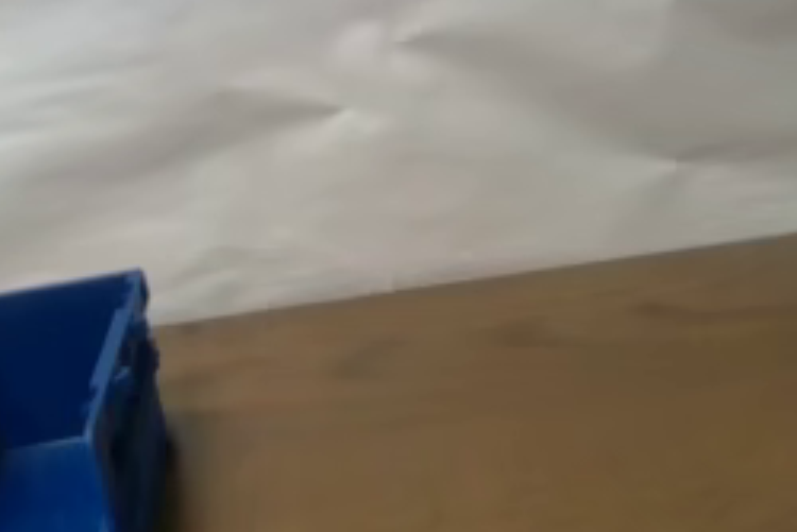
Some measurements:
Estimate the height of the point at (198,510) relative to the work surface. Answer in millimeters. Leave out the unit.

0

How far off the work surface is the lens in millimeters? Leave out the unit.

248

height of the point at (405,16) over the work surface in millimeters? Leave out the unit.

156

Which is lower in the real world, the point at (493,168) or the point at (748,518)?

point at (748,518)

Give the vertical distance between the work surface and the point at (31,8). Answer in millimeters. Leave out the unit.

187

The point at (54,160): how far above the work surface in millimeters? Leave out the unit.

110

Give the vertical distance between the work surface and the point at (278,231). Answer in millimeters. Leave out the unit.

52

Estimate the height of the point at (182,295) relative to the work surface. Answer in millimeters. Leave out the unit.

22

